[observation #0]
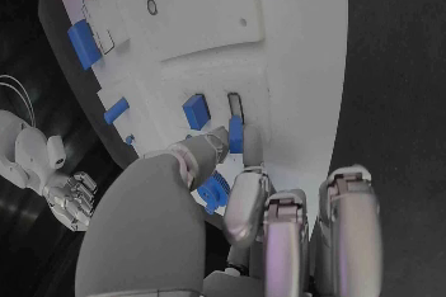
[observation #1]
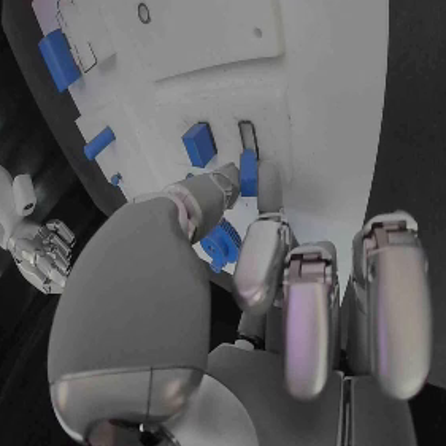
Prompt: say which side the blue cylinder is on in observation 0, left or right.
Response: left

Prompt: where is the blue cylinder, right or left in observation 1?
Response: left

